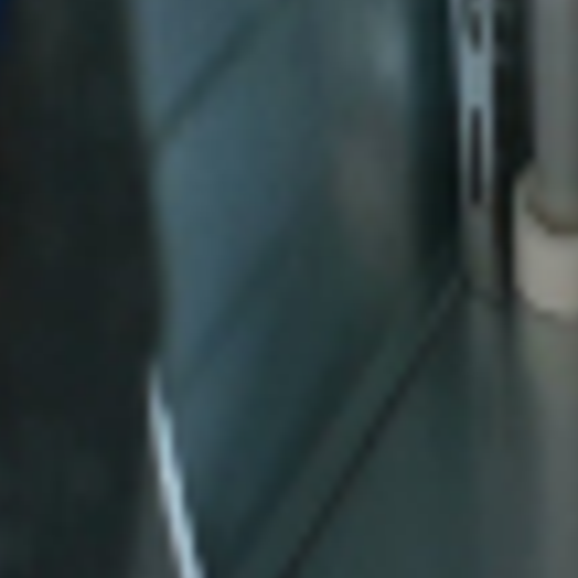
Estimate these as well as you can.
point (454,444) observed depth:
19.4 cm
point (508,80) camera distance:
19.5 cm
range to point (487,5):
19.0 cm
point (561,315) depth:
20.2 cm
